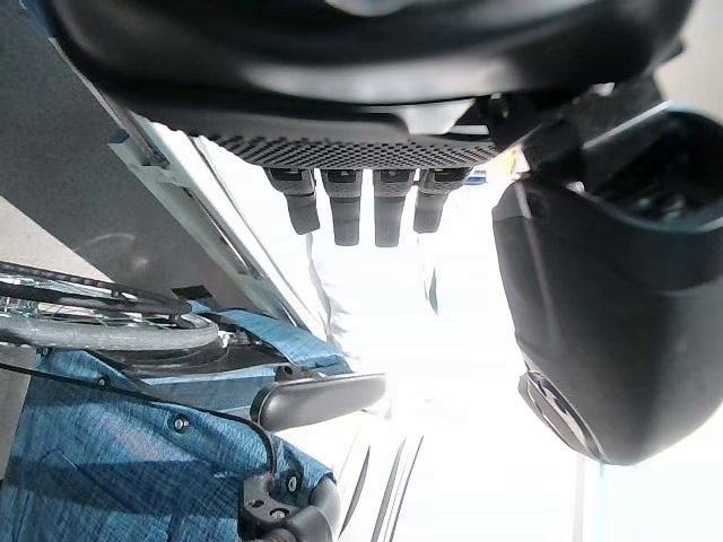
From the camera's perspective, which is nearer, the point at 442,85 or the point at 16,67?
the point at 442,85

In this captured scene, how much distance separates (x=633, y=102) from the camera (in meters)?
0.050

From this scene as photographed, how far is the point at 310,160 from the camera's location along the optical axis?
0.081 metres

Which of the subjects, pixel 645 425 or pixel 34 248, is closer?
pixel 645 425

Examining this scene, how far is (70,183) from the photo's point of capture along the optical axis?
0.705 m

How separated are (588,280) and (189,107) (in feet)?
0.232

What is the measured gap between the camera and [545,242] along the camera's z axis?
62 millimetres

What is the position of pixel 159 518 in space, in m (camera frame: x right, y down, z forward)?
(-0.168, 0.182, 0.259)

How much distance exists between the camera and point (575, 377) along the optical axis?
7.1 cm

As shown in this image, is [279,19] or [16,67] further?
[16,67]

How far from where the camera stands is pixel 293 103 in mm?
52

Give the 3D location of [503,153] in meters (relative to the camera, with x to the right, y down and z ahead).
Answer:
(0.025, -0.026, 0.069)

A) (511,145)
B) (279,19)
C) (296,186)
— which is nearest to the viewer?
(279,19)

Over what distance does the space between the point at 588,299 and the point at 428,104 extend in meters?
0.043

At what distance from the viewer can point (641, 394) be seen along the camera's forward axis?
62 millimetres

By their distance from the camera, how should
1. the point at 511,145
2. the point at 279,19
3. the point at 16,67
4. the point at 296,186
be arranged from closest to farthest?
the point at 279,19
the point at 511,145
the point at 296,186
the point at 16,67

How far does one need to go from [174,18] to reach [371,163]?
0.152 feet

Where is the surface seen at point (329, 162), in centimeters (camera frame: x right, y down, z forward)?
(-1.2, -2.9, 8.1)

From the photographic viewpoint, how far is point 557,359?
7.3 centimetres

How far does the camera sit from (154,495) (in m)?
0.266

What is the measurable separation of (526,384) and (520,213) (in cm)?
5.0

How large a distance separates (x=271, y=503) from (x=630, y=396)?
232 millimetres
